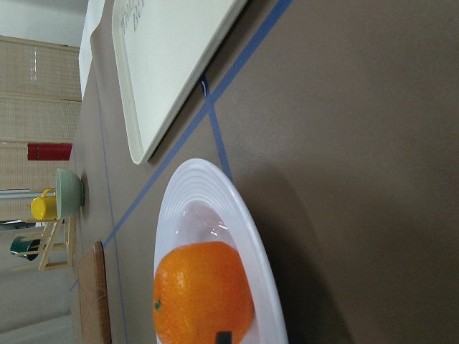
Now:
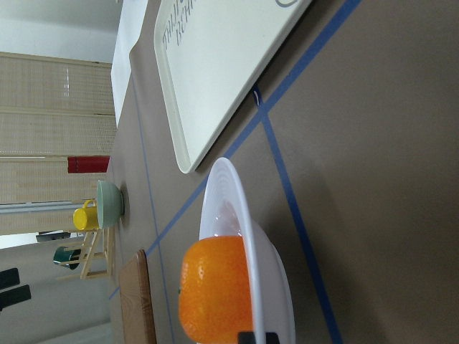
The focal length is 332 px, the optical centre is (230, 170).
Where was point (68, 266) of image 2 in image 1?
[26, 256]
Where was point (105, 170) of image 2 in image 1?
[67, 158]
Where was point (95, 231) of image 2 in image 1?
[55, 221]
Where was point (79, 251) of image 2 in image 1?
[38, 241]
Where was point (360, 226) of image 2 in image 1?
[291, 222]
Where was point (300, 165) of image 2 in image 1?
[240, 159]
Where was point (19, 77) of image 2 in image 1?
out of view
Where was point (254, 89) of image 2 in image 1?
[202, 79]
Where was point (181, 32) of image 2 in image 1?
[138, 17]
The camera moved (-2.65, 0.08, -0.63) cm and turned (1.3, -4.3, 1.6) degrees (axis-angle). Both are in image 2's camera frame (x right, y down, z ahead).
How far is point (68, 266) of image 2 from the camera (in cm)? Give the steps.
Same point in image 1: (26, 256)
Lens distortion: small
With the camera's turn undone = (26, 256) rotated by (-1.3, 4.3, -1.6) degrees = (60, 265)
Shift in x = 60 - 68 = -8 px, too small to triangulate
Depth by eye ~ 113.4 cm
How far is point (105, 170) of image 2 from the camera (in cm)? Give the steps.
Same point in image 1: (67, 158)
Lens distortion: small
With the camera's turn undone = (67, 158) rotated by (-1.3, 4.3, -1.6) degrees = (97, 170)
Shift in x = 97 - 105 = -8 px, too small to triangulate
Depth by eye ~ 128.3 cm
